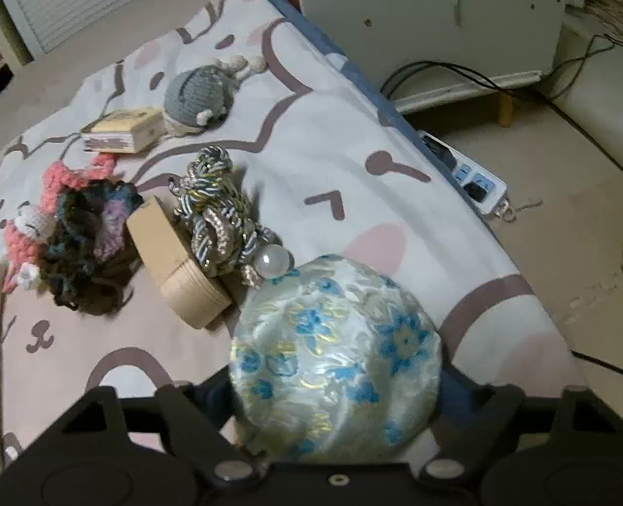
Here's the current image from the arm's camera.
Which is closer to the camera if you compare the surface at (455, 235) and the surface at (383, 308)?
The surface at (383, 308) is closer to the camera.
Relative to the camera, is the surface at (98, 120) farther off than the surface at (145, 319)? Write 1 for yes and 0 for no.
1
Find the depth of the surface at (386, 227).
About 18.7 centimetres from the camera.
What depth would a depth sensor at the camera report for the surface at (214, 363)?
It's roughly 17.7 centimetres from the lens.
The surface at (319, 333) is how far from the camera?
I'd say 11.8 centimetres.
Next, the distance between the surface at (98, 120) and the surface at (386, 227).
About 28.6 centimetres apart.
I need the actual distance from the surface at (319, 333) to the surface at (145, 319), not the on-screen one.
They're about 13.5 centimetres apart.
